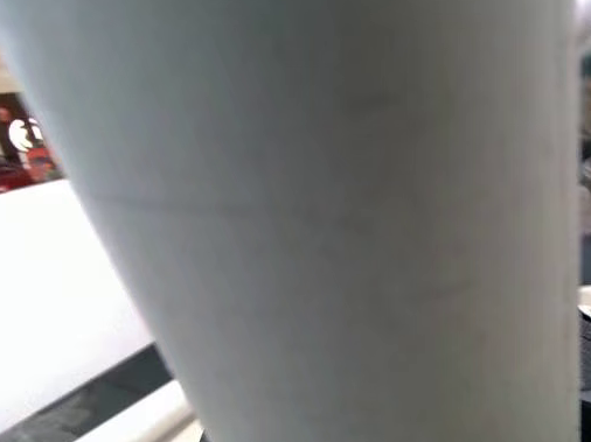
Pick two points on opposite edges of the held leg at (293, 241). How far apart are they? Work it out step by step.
Physical size ≈ 5.8 cm
Opposite edges: (102, 241), (577, 241)
Apparent size = 577 - 102 = 475 px
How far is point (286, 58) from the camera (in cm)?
4.2
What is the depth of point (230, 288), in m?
0.051
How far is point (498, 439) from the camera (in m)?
0.060
